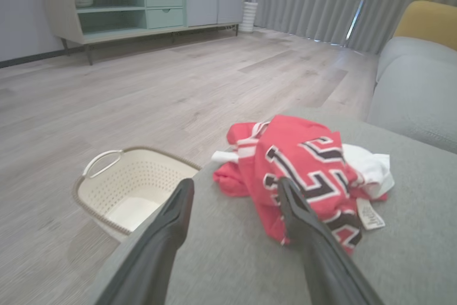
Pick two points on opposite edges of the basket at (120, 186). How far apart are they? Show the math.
Actual size ≈ 24.2 cm
Edges: (90, 215), (160, 151)
Size in pixels = √((160 - 90)² + (215 - 151)²) = 95 px
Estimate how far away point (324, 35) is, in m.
3.135
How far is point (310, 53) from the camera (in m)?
2.444
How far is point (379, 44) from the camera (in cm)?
283.8
